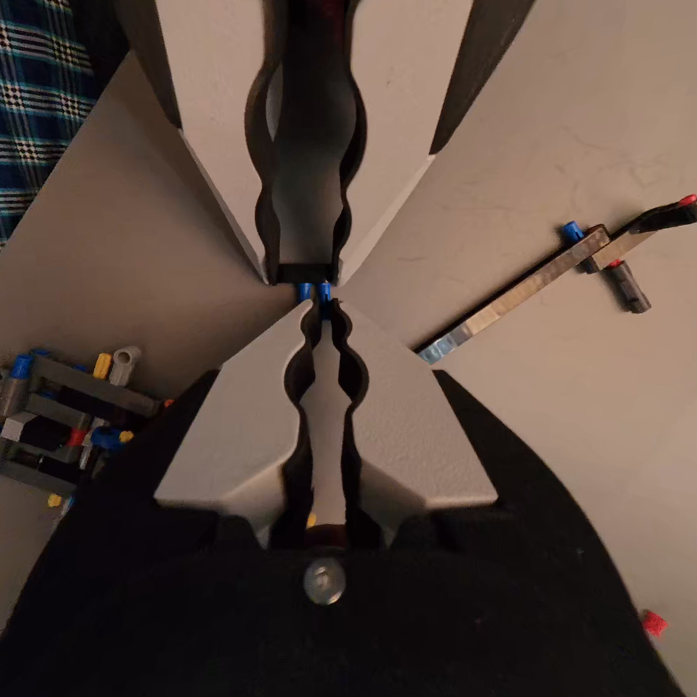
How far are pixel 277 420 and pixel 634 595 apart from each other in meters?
0.217

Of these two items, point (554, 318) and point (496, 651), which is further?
point (554, 318)

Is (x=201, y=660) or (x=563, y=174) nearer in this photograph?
(x=201, y=660)

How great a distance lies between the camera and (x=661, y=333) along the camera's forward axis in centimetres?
17.1

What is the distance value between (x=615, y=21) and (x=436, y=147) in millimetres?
130

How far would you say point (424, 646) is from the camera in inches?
1.80

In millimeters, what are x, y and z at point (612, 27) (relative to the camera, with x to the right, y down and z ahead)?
(109, -134, 150)

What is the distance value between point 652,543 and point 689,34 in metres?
0.229

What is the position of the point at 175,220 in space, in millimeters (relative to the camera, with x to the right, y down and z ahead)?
(-73, -54, 143)

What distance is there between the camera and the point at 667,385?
0.175 m

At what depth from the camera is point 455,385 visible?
0.093 m

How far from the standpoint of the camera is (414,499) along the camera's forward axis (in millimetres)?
66

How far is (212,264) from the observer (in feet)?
0.483

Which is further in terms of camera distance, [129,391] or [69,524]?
[129,391]

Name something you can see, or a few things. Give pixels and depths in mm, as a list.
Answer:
- long black beam assembly (546, 277): 155 mm

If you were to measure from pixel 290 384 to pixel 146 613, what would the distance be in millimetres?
53

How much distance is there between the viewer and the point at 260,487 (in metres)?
0.067

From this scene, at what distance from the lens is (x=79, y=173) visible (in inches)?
5.35
